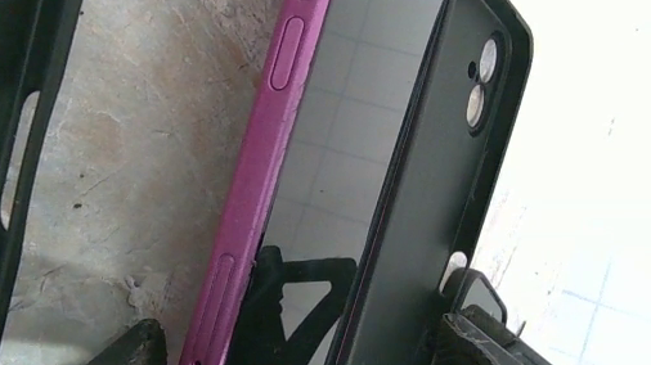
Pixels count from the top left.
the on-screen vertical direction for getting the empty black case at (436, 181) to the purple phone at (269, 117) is up
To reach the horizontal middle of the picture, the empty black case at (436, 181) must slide left.
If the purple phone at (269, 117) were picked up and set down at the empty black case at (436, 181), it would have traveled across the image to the right.
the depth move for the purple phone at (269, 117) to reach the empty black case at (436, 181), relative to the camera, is farther
